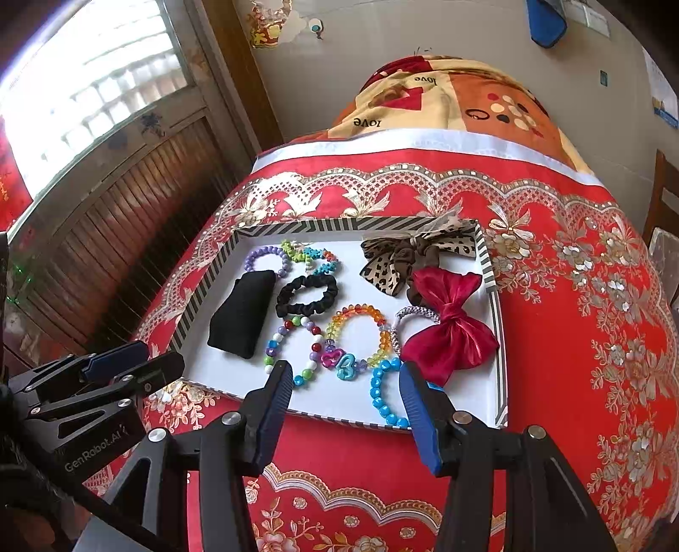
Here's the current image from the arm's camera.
- Would a rightward swipe starting at the red satin bow near (461, 342), as seen by the camera, head toward the black scrunchie?
= no
- If the arm on the image's left takes whichever of the two is further left, which does it take, the black pouch or the leopard bow near (392, 257)?
= the black pouch
- Assuming the lens faces north, is the black pouch west or east of the leopard bow near (392, 257)?
= west
- Poking the black scrunchie so it drifts away from the red satin bow near (461, 342): right or left side, as the camera sees it?
= right
